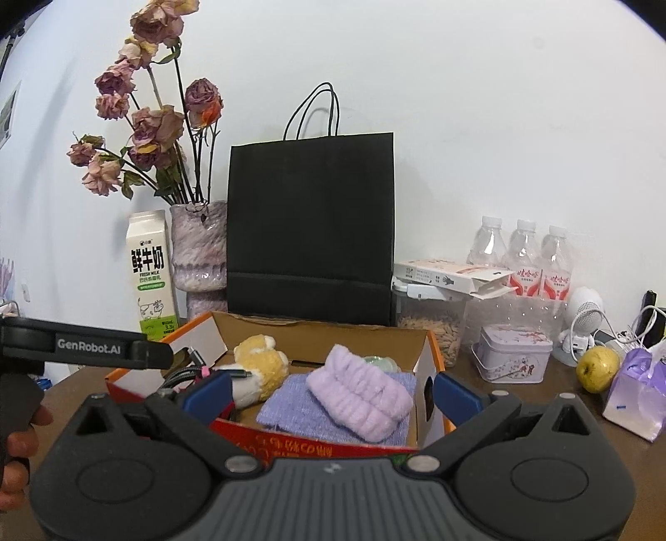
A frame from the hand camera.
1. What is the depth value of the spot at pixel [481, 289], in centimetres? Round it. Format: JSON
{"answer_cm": 35}
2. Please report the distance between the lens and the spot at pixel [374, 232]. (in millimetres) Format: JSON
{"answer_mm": 390}
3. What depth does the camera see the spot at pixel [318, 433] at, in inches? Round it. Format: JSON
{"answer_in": 10}
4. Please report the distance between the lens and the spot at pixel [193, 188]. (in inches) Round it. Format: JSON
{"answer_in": 20}
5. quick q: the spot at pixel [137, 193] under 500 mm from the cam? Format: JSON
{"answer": false}
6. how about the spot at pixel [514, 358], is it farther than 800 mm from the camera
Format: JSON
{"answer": false}
